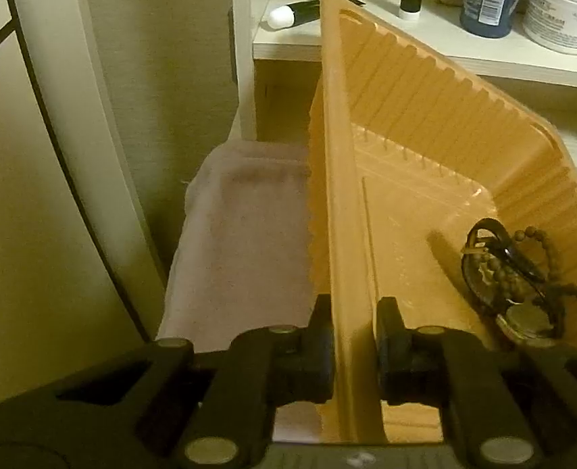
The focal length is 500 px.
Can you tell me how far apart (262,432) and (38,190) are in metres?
0.449

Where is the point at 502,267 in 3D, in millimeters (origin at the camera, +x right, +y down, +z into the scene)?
(126, 21, 278)

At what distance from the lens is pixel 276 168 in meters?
0.373

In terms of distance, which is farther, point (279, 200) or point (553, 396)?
point (279, 200)

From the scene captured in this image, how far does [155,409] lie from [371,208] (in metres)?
0.225

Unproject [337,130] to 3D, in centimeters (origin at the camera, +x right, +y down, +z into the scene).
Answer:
(1.8, -3.9, 18.4)

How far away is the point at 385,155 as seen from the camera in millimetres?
320

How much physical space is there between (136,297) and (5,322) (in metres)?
0.283

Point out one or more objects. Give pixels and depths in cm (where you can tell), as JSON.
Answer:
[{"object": "orange ribbed tray", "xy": [440, 134], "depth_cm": 32.9}, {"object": "white corner shelf", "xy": [508, 59], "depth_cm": 31.3}, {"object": "mauve cloth", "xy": [244, 216], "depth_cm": 34.9}, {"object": "dark watch-like band", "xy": [501, 278]}, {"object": "white jar", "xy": [565, 7], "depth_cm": 29.3}]

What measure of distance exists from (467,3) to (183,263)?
0.272m

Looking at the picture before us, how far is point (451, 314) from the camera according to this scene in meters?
0.265

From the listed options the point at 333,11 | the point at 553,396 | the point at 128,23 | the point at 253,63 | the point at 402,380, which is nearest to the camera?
the point at 553,396

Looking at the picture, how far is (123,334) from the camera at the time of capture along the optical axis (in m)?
0.686

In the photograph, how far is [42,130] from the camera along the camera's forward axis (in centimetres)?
43.1

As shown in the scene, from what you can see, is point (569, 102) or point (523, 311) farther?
point (569, 102)

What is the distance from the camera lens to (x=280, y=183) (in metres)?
0.367

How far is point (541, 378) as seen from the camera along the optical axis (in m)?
0.073

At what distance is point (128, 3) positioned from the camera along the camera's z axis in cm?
40.1
